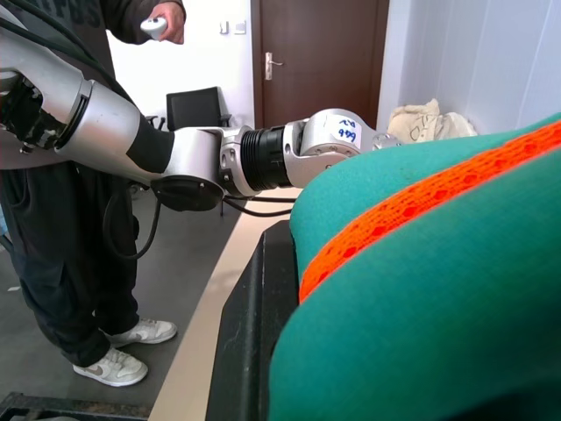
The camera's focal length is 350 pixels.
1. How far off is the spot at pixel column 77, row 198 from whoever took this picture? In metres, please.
The spot at pixel column 77, row 198 is at a depth of 0.802 m.
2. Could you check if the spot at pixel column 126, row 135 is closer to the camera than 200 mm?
no
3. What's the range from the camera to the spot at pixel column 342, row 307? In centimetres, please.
The spot at pixel column 342, row 307 is at a depth of 5.3 cm.
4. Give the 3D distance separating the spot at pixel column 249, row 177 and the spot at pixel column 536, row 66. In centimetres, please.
A straight line from the spot at pixel column 249, row 177 to the spot at pixel column 536, row 66 would be 86.0 cm long.
